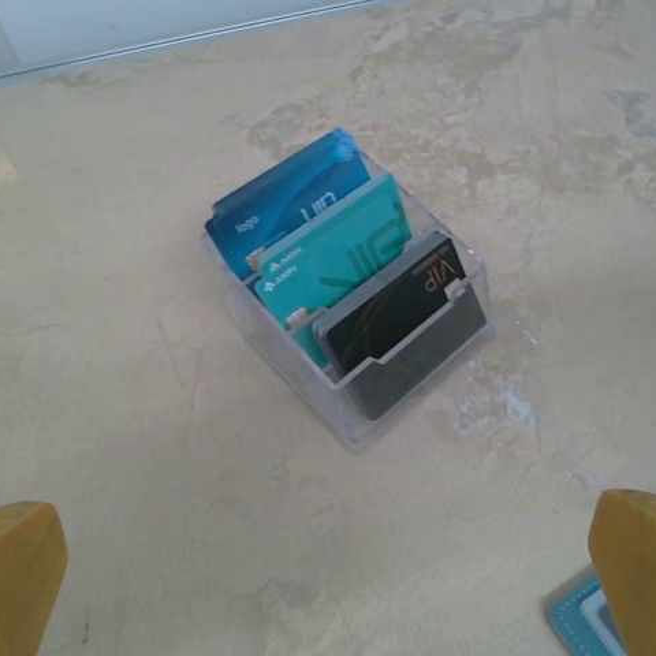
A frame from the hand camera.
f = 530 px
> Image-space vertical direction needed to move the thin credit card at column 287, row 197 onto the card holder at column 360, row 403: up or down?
down
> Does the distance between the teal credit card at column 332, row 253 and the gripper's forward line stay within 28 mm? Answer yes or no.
yes
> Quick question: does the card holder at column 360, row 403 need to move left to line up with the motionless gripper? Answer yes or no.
yes
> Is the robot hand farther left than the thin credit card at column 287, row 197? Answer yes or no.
no
